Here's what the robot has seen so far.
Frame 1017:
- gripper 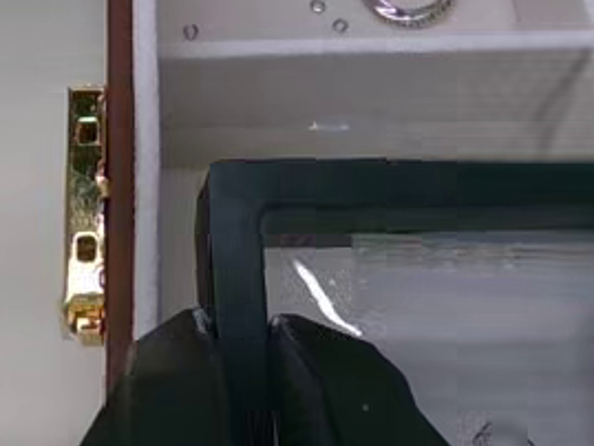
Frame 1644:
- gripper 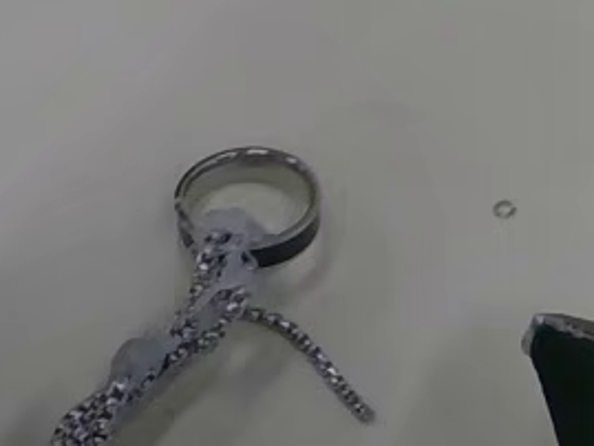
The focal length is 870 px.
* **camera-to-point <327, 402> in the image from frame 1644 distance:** 4.9 inches.
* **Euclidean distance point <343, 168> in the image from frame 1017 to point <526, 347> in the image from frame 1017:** 1.3 inches.
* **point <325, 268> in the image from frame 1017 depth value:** 4.4 inches.
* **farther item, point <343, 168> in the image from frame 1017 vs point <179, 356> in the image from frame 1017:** Point <343, 168> in the image from frame 1017.
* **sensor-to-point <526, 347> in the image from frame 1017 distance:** 4.5 inches.
